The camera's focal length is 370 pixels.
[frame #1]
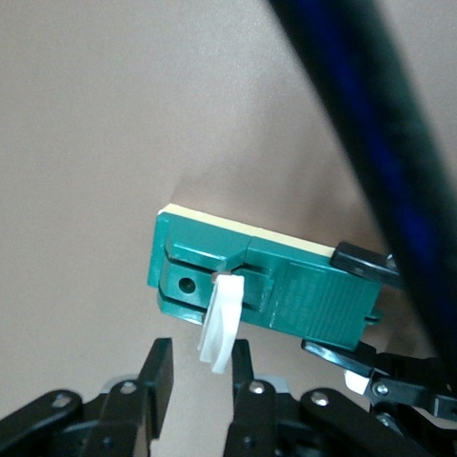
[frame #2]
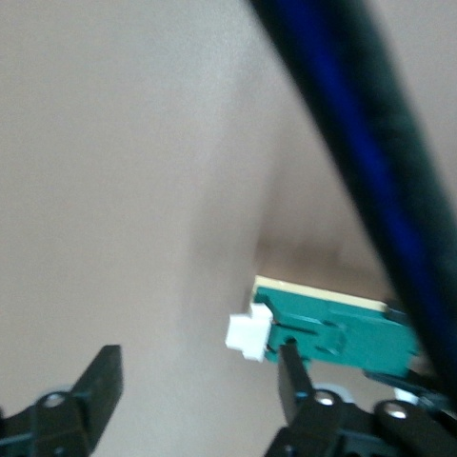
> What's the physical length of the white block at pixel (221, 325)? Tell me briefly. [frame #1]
Looks like 3.9 centimetres.
